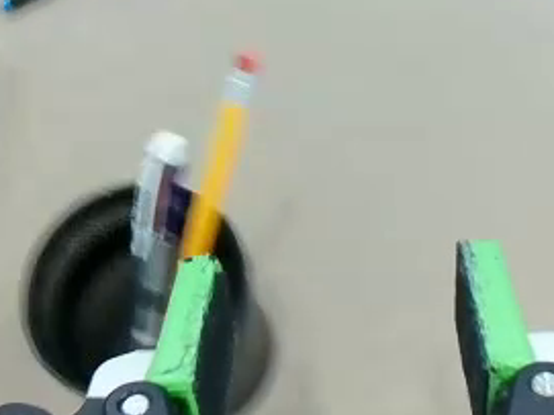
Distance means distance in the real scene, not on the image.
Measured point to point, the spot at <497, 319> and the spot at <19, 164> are 31.7 cm apart.
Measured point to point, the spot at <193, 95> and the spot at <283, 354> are 14.8 cm apart.
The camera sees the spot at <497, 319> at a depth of 12.2 cm.
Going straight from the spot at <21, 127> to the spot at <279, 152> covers 14.3 cm.
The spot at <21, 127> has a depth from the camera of 39.1 cm.
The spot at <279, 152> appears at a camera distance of 37.8 cm.
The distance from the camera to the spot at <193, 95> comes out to 39.5 cm.
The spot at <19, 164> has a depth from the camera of 38.3 cm.
